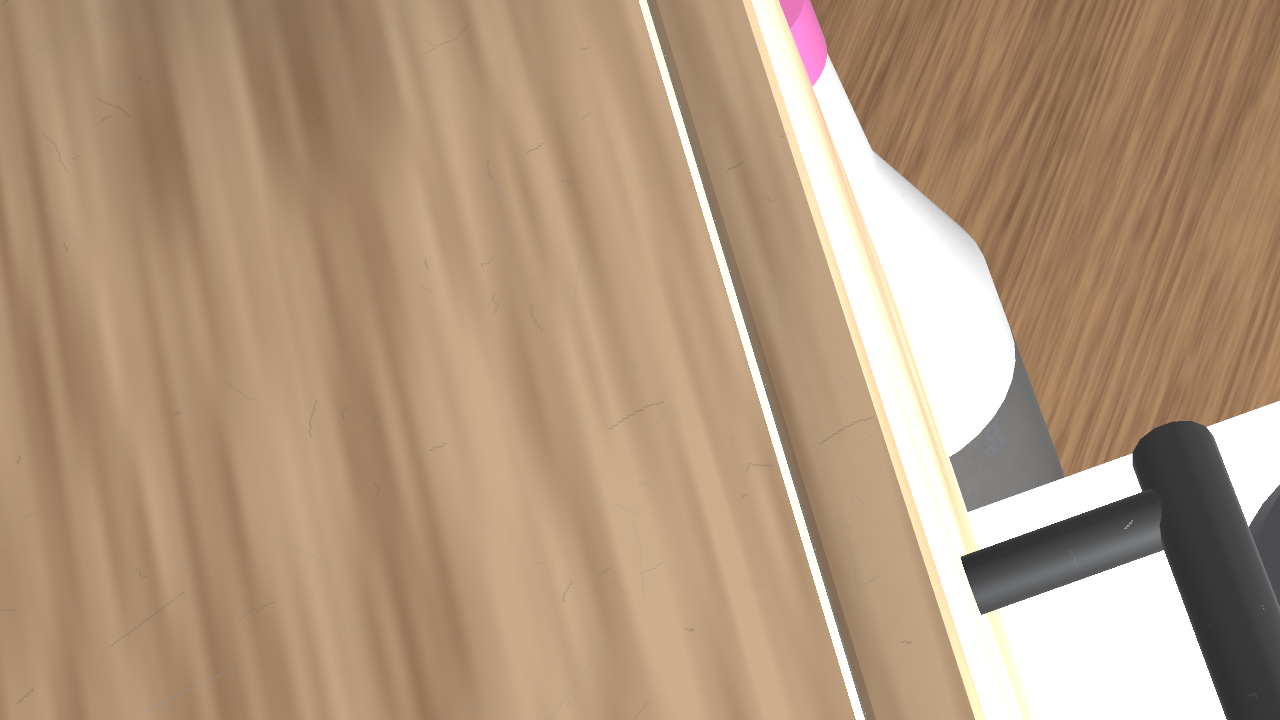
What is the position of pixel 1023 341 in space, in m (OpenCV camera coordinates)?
(0.094, -0.005, 1.270)

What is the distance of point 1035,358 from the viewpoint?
4.152 feet

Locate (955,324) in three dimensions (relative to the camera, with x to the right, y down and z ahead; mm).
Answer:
(66, -7, 1083)

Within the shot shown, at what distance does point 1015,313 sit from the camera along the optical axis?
1.277 m

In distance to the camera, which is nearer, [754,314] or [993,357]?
[754,314]

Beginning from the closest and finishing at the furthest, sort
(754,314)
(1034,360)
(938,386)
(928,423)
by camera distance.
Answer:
(754,314) → (928,423) → (938,386) → (1034,360)

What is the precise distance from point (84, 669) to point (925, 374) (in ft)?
1.733

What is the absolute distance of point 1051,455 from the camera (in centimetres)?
113.4

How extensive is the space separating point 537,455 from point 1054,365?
70.3cm

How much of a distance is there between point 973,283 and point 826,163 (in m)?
0.399

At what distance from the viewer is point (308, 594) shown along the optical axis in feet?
1.854

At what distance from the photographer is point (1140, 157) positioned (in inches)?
51.15

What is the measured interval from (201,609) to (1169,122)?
0.763m

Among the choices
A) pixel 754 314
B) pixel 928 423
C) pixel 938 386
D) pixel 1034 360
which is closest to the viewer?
pixel 754 314

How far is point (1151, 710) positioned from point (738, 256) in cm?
28.1

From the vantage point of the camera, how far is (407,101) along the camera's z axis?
2.007 ft

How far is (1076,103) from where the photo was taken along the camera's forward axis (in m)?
1.318

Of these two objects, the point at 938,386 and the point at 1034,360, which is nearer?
the point at 938,386

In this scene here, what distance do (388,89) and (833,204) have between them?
0.072 metres

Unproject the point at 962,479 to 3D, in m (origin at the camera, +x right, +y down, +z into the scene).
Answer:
(0.069, 0.025, 1.104)

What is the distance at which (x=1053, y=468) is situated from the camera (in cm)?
113.5

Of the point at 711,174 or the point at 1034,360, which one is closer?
the point at 711,174

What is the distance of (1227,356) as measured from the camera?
49.13 inches
